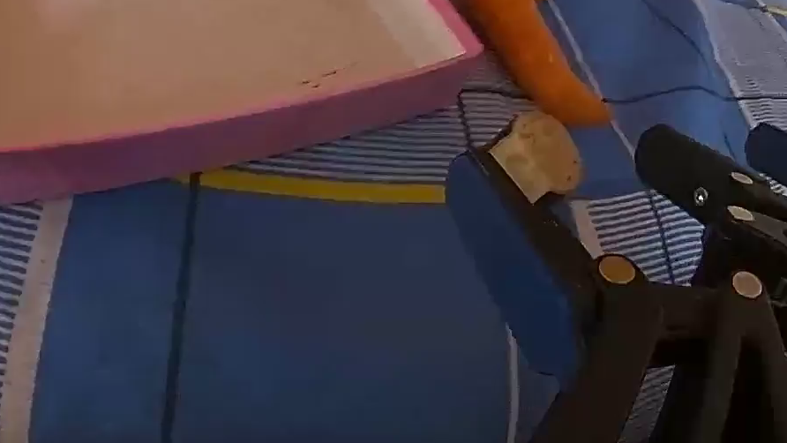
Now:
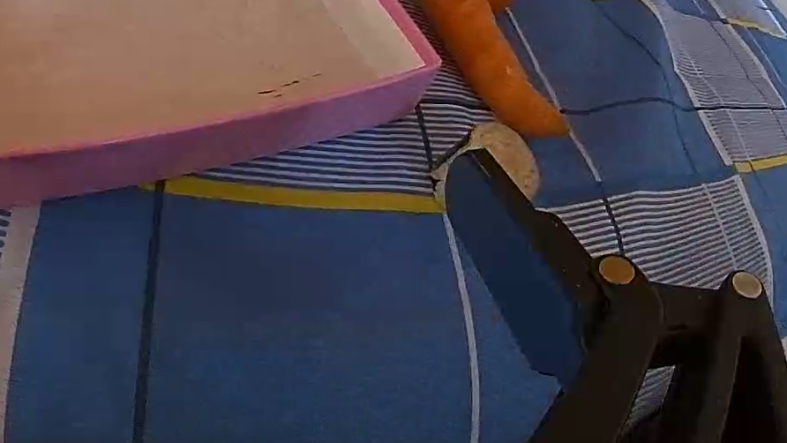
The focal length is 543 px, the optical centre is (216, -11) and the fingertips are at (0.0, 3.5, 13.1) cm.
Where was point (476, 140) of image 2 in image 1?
[518, 130]
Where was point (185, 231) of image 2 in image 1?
[219, 225]
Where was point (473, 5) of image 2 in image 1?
out of view
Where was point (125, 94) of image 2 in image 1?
[159, 85]
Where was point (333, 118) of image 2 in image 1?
[372, 108]
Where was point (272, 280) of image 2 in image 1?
[307, 275]
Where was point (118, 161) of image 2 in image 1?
[149, 152]
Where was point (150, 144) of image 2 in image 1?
[182, 135]
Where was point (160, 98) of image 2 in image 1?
[195, 89]
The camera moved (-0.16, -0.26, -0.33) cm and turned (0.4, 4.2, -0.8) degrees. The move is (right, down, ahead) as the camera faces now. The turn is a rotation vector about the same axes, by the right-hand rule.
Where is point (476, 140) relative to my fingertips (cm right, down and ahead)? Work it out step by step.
In image 1: (518, 130)
Lens distortion: too large to triangulate
Depth by eye ≈ 16.3 cm
Right of the camera ≈ 8.8 cm
Down from the camera ≈ 5.1 cm
From the fingertips = (right, down, depth) - fingertips = (8.8, 5.1, 16.3) - (0.0, 3.5, 13.1) = (8.8, 1.6, 3.2) cm
Between the fingers? no
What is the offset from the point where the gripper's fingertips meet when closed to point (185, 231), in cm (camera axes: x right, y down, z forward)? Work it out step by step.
In image 1: (219, 225)
Lens distortion: too large to triangulate
Depth by eye ≈ 14.3 cm
Right of the camera ≈ -0.9 cm
Down from the camera ≈ 6.9 cm
From the fingertips = (right, down, depth) - fingertips = (-0.9, 6.9, 14.3) - (0.0, 3.5, 13.1) = (-0.9, 3.4, 1.2) cm
Between the fingers? no
